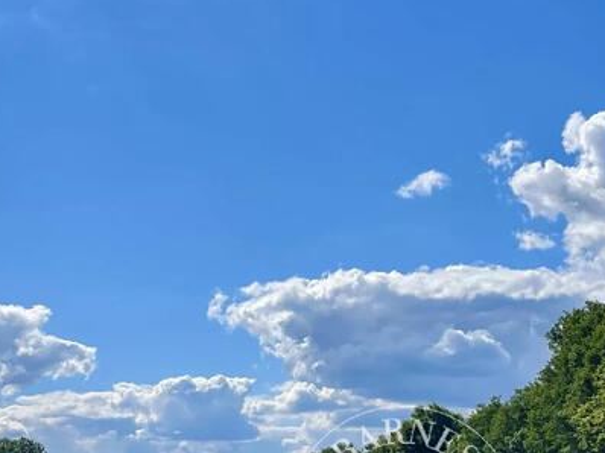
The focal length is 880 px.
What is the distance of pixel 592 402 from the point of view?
63673mm

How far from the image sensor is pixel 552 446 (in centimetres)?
7571

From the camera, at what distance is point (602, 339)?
2681 inches

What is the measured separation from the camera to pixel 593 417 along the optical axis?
202 ft

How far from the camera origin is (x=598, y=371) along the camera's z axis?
66295 millimetres
